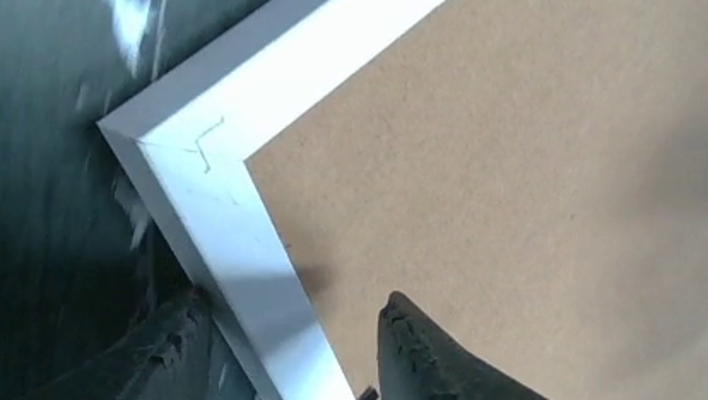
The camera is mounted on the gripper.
- ok so point [313, 320] and point [190, 72], which one is further away from the camera in this shot
- point [313, 320]
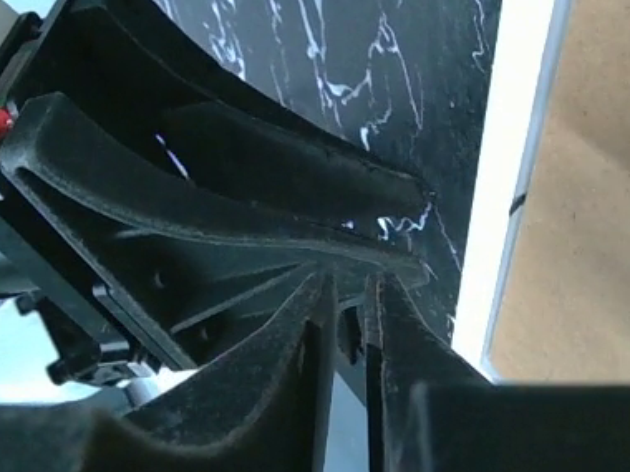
- ok so point [155, 118] and point [546, 148], which one is further away from the camera in this shot
- point [155, 118]
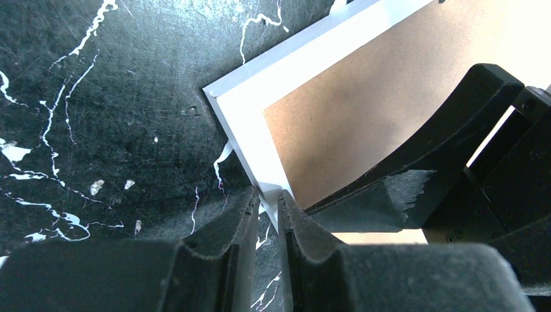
- ok so point [373, 153] and point [258, 160], which one is further away from the camera in this shot
- point [373, 153]
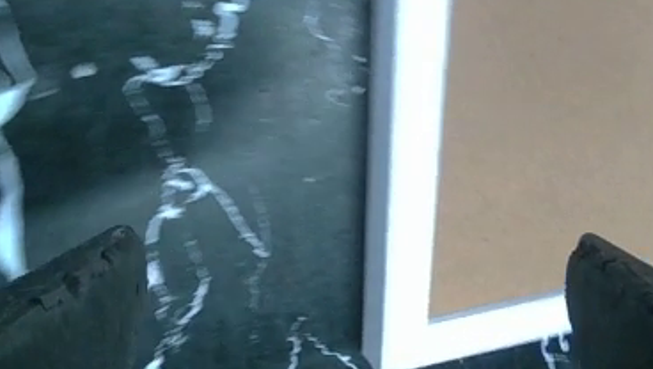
- ok so point [634, 18] and point [84, 362], which one is further away from the camera in this shot
- point [634, 18]
